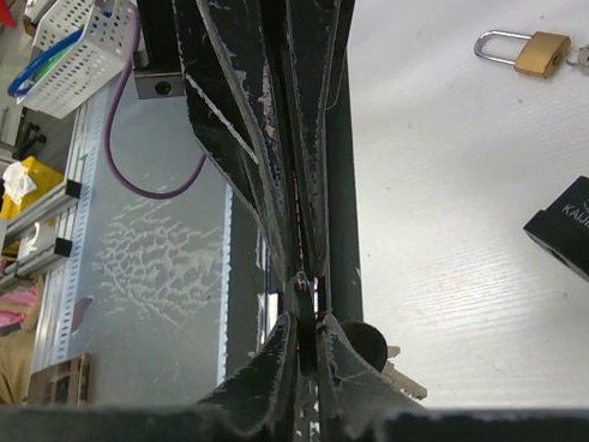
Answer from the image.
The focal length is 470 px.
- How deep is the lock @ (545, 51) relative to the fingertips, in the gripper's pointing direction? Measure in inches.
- 10 inches.
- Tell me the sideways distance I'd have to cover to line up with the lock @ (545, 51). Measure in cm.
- Right by 17 centimetres.
